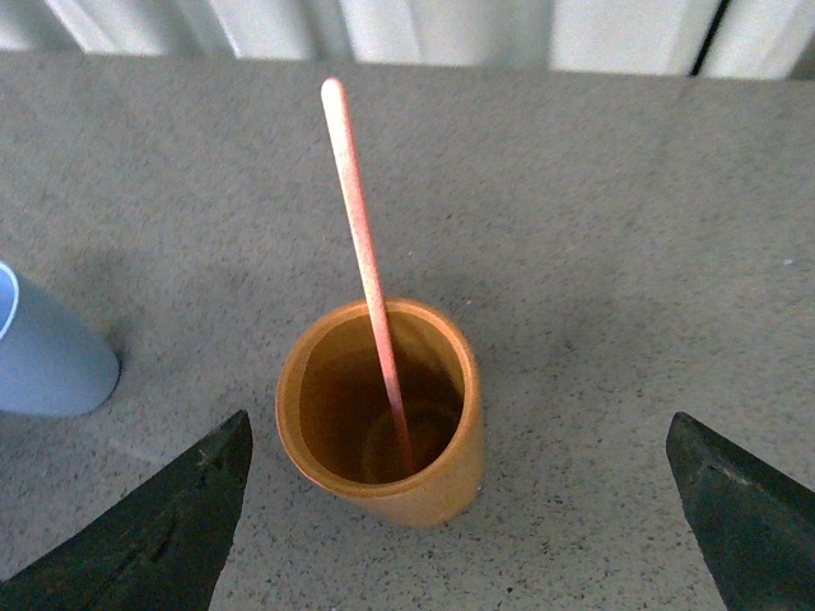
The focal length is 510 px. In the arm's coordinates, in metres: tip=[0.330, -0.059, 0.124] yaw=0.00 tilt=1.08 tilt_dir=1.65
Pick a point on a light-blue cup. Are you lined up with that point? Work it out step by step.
Light-blue cup: at (57, 365)
Spot straight below the gripper: (475, 551)
Offset right in the image ≈ -0.245 m
Offset up in the image ≈ 0.097 m
Image right, in the arm's axes = (cos(yaw), sin(yaw)) = (cos(0.00), sin(0.00)) = (1.000, 0.000)
Image up, in the arm's axes = (-sin(yaw), cos(yaw)) = (0.000, 1.000)
Move = offset right × image right + offset up × image up = -0.245 × (1.000, 0.000) + 0.097 × (0.000, 1.000) = (-0.245, 0.097) m
Target = tip + move = (0.330, -0.059) + (-0.245, 0.097) = (0.085, 0.038) m
Distance to move = √((-0.245)² + 0.097²) = 0.264 m
Lined up (within 0.02 m)? 0.264 ≥ 0.02, so no
